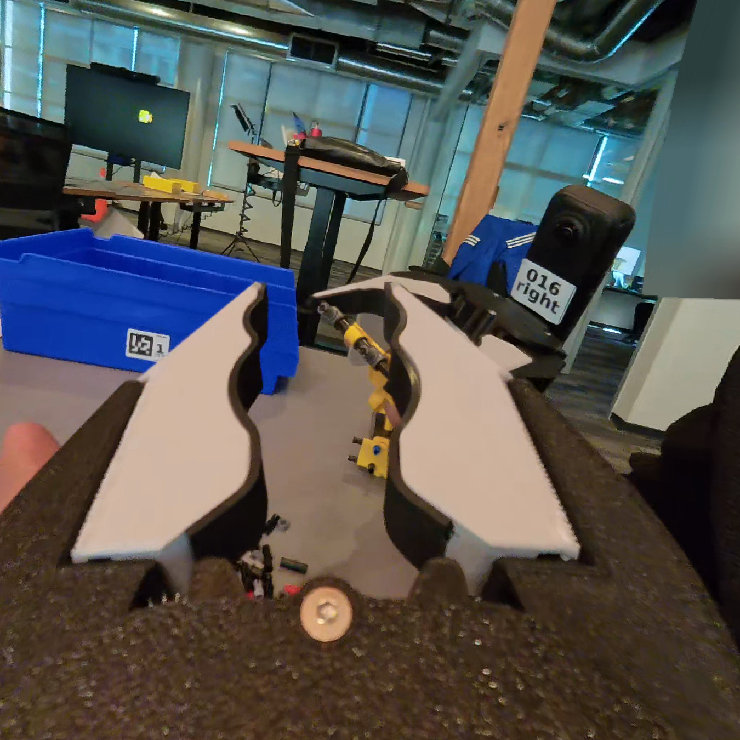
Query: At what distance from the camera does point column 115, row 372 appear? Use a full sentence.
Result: Relative to the camera, point column 115, row 372 sits at a depth of 413 millimeters.
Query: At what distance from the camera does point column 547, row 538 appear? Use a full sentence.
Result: Relative to the camera, point column 547, row 538 sits at a depth of 69 millimeters.
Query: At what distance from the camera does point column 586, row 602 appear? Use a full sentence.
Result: Relative to the camera, point column 586, row 602 sits at a depth of 63 millimeters.
